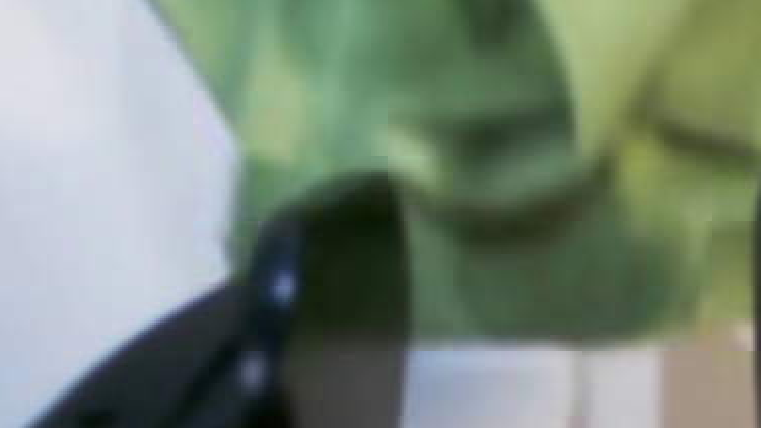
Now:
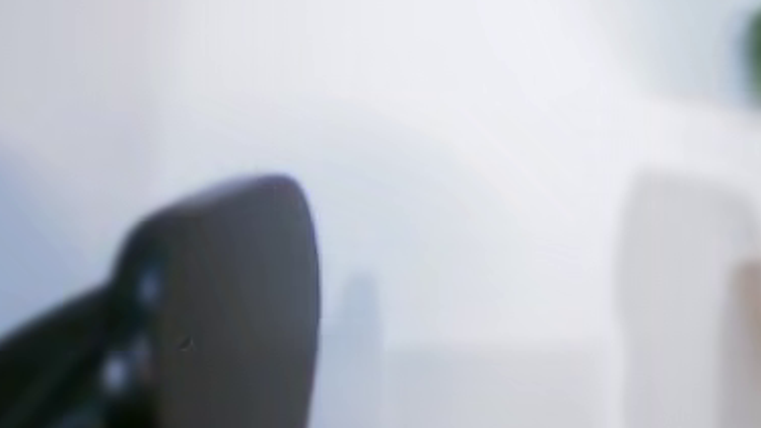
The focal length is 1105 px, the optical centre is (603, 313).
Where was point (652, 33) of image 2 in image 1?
[142, 252]
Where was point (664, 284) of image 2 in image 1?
out of view
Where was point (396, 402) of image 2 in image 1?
out of view
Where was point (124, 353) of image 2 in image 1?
on the gripper
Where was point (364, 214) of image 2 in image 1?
out of view
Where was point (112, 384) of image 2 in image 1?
on the gripper
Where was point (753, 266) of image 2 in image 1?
out of view
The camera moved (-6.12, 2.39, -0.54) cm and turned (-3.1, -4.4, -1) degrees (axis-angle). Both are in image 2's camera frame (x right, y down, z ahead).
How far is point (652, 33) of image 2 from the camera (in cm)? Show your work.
Match in image 1: (142, 252)
Lens distortion: small
Without the rotation = (142, 252) rotated by (3.1, 4.4, 1) degrees = (238, 187)
Disparity in x = 238 − 652 = -414 px
Pixels from centre = 238 − 603 = -365 px
Depth = (focal length × move right − pixels from centre × move ahead) / disparity = (1105 × (-6.12) − (-365) × (-0.54)) / (-414) = (-6762.6 − 197.1) / (-414) = -6959.7 / (-414) = 16.8 cm
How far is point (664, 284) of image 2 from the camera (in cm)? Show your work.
Match in image 1: out of view, so can't triangulate
Depth by eye ≈ 17.5 cm
